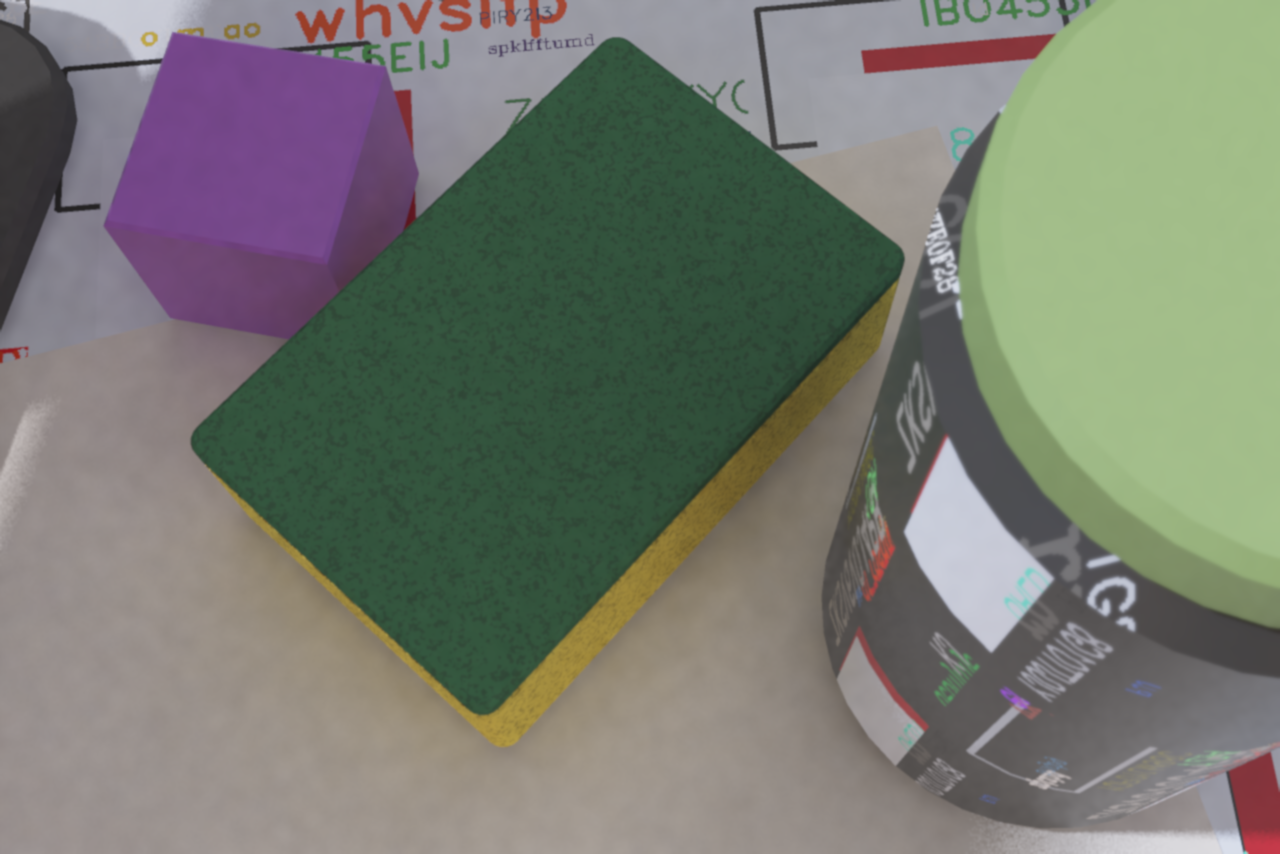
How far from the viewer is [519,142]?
291 mm

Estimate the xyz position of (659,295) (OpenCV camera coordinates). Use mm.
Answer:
(3, -23, 279)

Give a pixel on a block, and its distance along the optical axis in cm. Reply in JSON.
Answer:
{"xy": [260, 182], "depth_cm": 28.6}

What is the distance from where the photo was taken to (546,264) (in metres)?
0.282

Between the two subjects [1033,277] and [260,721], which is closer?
[1033,277]

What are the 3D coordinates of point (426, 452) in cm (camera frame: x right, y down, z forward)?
(-3.6, 0.4, 27.0)

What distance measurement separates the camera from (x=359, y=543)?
265mm

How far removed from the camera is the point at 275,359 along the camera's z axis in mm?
277

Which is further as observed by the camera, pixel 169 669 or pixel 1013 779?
pixel 169 669

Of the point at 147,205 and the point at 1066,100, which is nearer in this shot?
the point at 1066,100

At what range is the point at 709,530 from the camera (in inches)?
11.85

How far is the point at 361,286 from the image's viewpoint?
281mm

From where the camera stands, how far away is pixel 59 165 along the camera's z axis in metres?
0.331

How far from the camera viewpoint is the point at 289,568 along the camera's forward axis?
0.998 ft

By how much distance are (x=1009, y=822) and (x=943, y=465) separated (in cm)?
12.6

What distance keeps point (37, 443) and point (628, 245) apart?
126 mm

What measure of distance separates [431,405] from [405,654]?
4.3cm

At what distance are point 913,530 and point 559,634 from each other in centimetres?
8.1
